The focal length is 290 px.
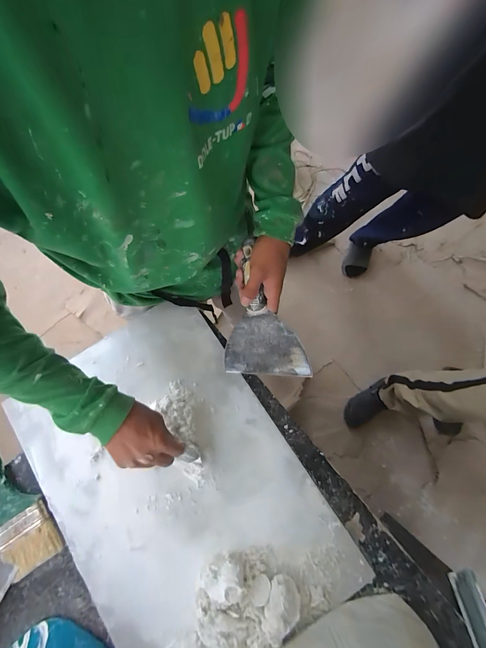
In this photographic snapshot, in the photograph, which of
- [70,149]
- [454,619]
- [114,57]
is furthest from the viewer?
[454,619]

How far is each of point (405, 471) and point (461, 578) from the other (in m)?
0.829

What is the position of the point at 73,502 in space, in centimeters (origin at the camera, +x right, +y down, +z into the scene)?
(-30.2, 31.4, 49.3)

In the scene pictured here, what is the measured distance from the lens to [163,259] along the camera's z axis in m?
0.382

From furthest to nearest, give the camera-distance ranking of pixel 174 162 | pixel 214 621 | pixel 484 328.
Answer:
pixel 484 328 > pixel 214 621 > pixel 174 162

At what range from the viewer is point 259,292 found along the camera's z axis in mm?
444

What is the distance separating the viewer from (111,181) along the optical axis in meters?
0.241

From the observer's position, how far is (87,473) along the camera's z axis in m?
0.502

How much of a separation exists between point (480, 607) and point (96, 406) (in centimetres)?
67.8

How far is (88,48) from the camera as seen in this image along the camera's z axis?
169 mm

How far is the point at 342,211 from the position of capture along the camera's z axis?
105.8 cm

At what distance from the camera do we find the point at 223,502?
1.672 ft

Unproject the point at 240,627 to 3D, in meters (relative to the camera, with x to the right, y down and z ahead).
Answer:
(-0.007, 0.472, 0.462)

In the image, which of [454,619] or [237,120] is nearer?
[237,120]

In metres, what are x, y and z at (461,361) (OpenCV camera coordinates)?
(0.872, 0.147, 1.270)

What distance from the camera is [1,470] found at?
1.614 feet

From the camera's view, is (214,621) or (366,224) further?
(366,224)

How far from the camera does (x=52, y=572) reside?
0.480 meters

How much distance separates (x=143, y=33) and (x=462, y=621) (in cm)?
84.2

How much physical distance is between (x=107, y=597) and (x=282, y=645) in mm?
284

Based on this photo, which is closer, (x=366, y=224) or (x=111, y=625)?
(x=111, y=625)

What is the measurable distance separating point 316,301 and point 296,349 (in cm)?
118.1

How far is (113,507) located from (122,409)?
24.0cm
